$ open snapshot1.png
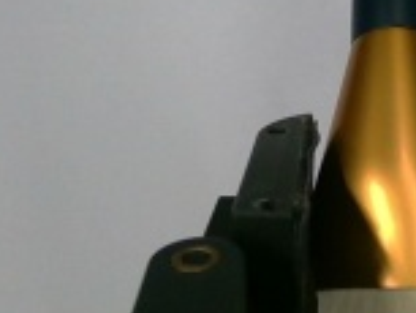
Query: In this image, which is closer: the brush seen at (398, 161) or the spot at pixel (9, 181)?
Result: the brush seen at (398, 161)
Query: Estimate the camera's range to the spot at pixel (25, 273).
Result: approximately 21 cm
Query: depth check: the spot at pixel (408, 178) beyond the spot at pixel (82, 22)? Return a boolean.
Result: false
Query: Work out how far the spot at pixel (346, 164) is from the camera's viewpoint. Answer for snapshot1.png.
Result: approximately 9 cm
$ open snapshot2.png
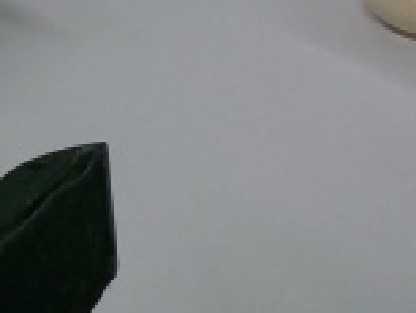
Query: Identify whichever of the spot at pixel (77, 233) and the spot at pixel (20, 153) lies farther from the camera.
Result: the spot at pixel (20, 153)
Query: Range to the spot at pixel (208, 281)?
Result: approximately 21 cm
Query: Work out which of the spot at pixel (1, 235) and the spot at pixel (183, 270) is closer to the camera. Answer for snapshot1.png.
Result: the spot at pixel (183, 270)
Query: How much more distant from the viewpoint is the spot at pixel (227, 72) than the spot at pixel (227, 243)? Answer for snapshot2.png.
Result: approximately 8 cm
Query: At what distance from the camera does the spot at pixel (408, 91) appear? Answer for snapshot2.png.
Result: approximately 26 cm
